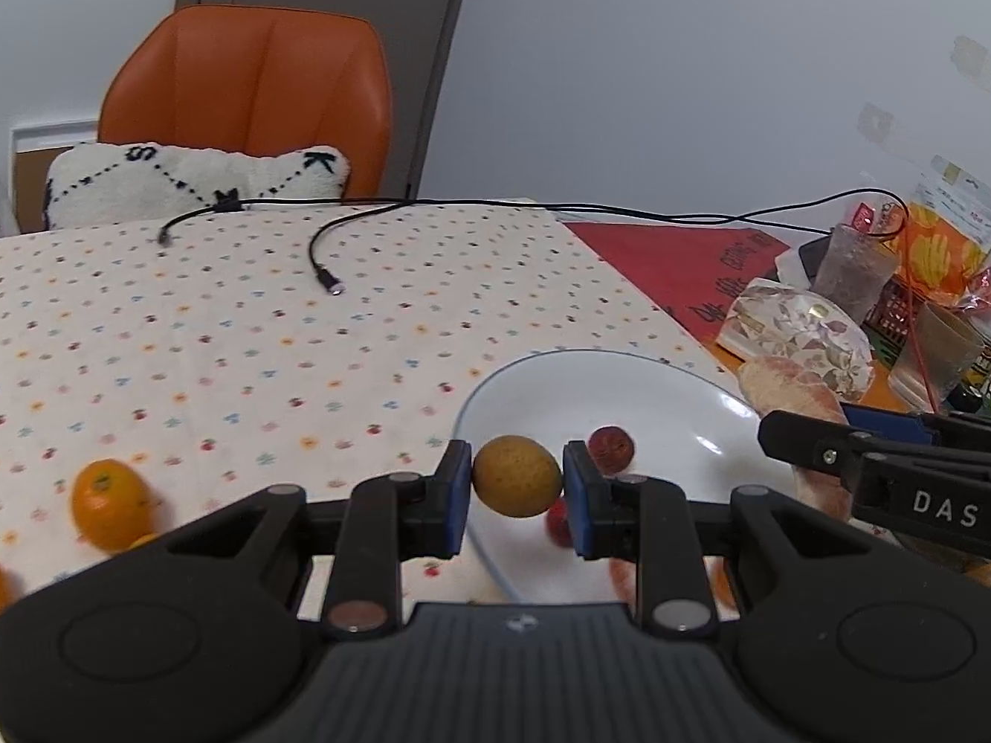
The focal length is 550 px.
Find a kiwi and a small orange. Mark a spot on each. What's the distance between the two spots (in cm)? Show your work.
Kiwi: pixel (515, 471), depth ≈ 14.8 cm
Small orange: pixel (110, 499), depth ≈ 16.2 cm
Gap in the image plane ≈ 16.0 cm
Depth gap = 16.2 − 14.8 = 1.4 cm
Straight-line distance = √(gap in the image plane² + depth gap²) = √(16.0² + 1.4²) = 16.1 cm
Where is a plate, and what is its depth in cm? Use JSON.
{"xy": [693, 431], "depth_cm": 31.7}
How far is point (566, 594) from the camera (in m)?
0.218
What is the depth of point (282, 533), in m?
0.079
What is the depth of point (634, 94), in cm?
109.0
